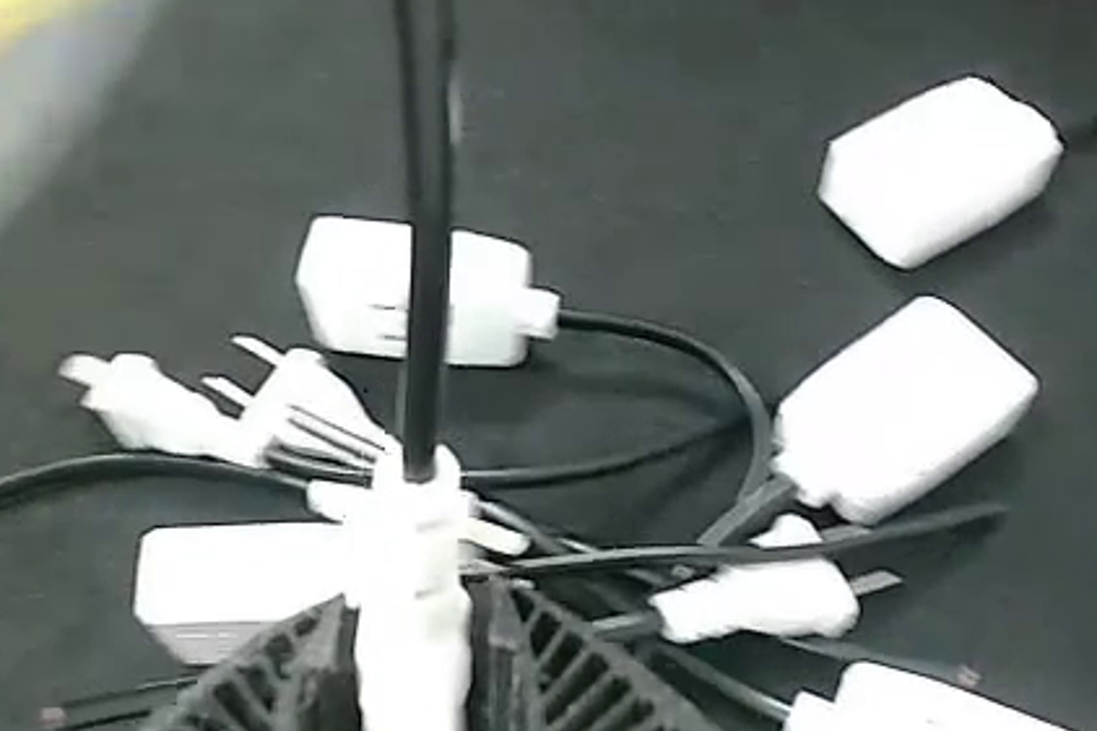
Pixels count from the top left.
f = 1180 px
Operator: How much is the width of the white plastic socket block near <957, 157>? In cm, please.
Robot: I'd estimate 3.6 centimetres.
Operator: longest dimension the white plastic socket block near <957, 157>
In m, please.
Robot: It's about 0.053 metres long.
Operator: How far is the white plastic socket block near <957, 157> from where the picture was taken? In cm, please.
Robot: That's 28.3 centimetres.
